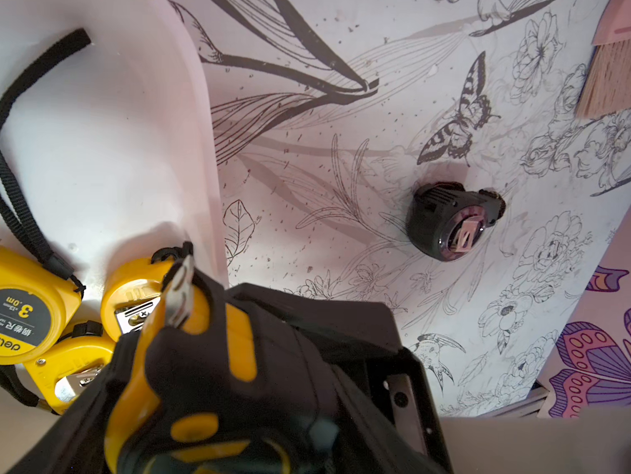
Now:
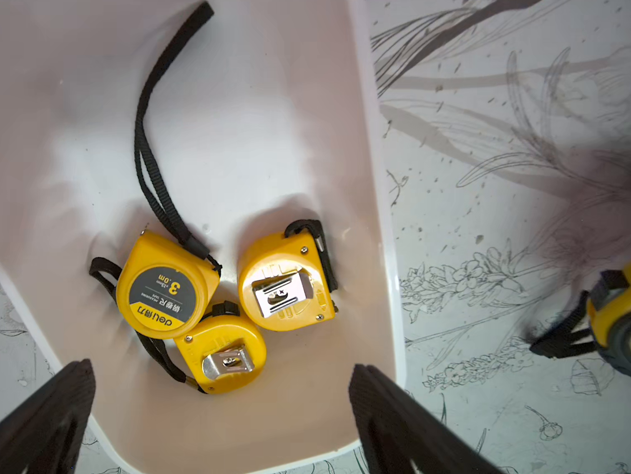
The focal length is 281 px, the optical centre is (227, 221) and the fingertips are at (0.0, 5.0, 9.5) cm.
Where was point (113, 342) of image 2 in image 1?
out of view
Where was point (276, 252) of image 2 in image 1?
[140, 277]
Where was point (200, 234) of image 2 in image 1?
[64, 253]
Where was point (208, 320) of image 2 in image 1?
[65, 341]
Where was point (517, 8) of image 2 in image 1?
[339, 103]
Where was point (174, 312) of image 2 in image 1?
[24, 335]
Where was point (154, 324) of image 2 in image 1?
out of view
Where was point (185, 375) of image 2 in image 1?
[38, 398]
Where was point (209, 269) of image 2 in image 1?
[69, 290]
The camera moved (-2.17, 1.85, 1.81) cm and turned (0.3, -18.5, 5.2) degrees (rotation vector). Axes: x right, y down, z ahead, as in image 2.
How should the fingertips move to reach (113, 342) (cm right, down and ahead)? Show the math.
Match in image 1: out of view, so can't triangulate
Estimated depth ≈ 18.3 cm
Right of the camera ≈ -7.4 cm
Down from the camera ≈ 7.4 cm
Offset = (right, down, depth) - fingertips = (-7.4, 7.4, 18.3) - (0.0, 5.0, 9.5) = (-7.4, 2.4, 8.8) cm
Between the fingers? no
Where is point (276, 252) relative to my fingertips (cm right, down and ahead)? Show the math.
Match in image 1: (140, 277)
Lens distortion: small
Without the rotation = (140, 277) rotated by (-0.3, 18.5, -5.2) degrees = (238, 279)
Disparity in x = 238 - 276 = -38 px
Pixels from centre = 238 - 227 = 11 px
Depth = (focal length * move right - pixels from centre * move ahead) / disparity = (281 * (-2.17) - 11 * 1.81) / (-38) = (-609.77 - 19.91) / (-38) = -629.68 / (-38) = 16.6 cm
Right of the camera = (x - centre x) * depth / focal length = (276 - 227) * 16.6 / 281 = 2.9 cm
Down from the camera = (y - centre y) * depth / focal length = (252 - 221) * 16.6 / 281 = 1.8 cm
Offset = (right, down, depth) - fingertips = (2.9, 1.8, 16.6) - (0.0, 5.0, 9.5) = (2.9, -3.2, 7.1) cm
Between the fingers? no
